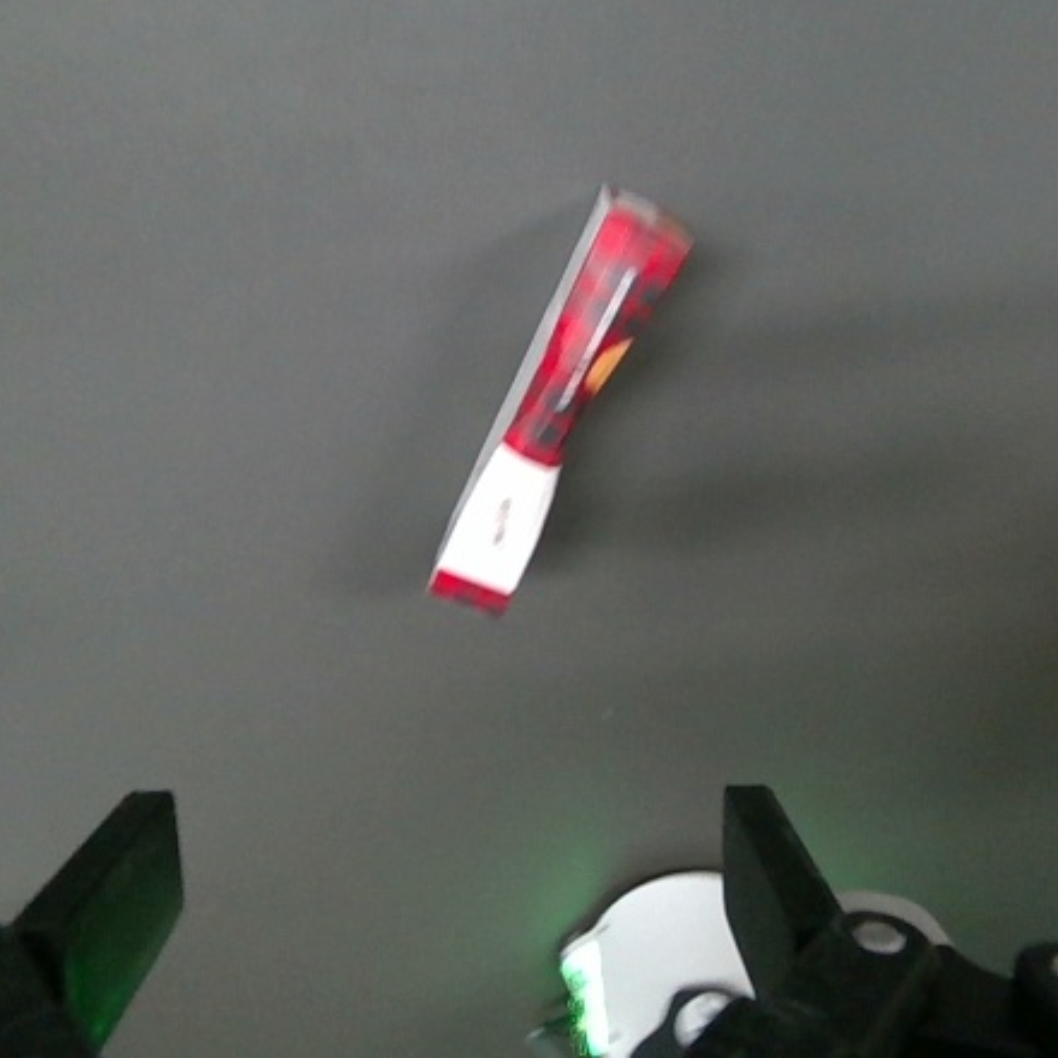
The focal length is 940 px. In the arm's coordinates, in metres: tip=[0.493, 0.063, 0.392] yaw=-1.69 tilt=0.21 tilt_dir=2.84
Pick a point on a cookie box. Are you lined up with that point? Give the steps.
Cookie box: at (561, 395)
Where the gripper would land: (510, 332)
Gap right in the image ≈ 0.028 m
Gap up in the image ≈ -0.021 m
Image right, in the arm's axes = (cos(yaw), sin(yaw)) = (cos(-1.69), sin(-1.69)) = (-0.119, -0.993)
Image up, in the arm's axes = (-sin(yaw), cos(yaw)) = (0.993, -0.119)
Move = gap right · image right + gap up · image up = 0.028 · (-0.119, -0.993) + (-0.021) · (0.993, -0.119) = (-0.024, -0.025) m
Target = tip + move = (0.493, 0.063) + (-0.024, -0.025) = (0.469, 0.038) m
Length of the move = √((-0.024)² + (-0.025)²) = 0.035 m
Lined up (within 0.02 m)? 0.035 ≥ 0.02, so no
